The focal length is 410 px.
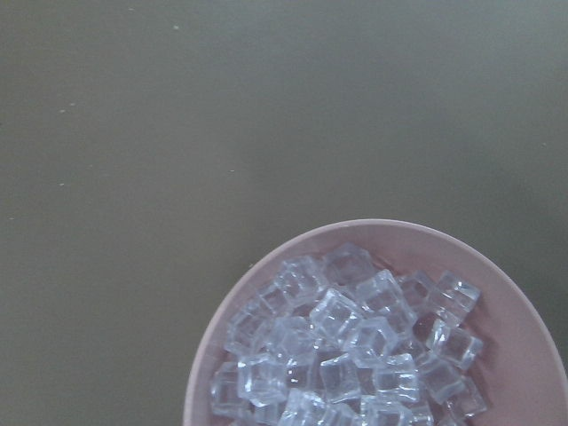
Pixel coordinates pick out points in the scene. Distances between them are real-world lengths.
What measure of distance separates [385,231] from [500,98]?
0.228m

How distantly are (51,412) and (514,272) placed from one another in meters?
0.360

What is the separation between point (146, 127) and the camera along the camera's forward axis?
0.341 meters

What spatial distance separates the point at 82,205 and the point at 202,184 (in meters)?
0.093

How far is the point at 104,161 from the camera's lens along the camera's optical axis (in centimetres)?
33.0

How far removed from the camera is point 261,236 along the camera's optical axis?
1.063ft

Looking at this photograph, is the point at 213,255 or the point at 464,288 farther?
the point at 213,255

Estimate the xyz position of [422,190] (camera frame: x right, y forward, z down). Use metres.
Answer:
(0.116, 0.346, -0.021)

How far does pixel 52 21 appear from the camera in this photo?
1.182 ft

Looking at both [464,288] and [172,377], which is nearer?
[464,288]

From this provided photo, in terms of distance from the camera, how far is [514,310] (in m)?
0.238

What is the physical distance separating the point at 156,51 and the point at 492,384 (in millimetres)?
363

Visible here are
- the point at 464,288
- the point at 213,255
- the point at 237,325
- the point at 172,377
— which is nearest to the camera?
the point at 237,325

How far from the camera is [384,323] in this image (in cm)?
25.2

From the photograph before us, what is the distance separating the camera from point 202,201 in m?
0.328

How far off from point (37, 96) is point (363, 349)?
322 mm

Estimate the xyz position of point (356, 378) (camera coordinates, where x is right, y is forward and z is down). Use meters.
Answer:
(0.042, 0.243, 0.096)

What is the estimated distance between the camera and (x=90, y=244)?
0.311 metres

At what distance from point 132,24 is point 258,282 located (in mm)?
275

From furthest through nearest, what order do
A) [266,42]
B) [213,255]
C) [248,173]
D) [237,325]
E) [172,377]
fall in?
[266,42] > [248,173] > [213,255] > [172,377] > [237,325]

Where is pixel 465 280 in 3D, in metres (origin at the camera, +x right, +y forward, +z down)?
(0.111, 0.253, 0.040)

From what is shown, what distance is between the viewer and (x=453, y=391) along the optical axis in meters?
0.254

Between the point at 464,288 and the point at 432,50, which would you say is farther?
the point at 432,50
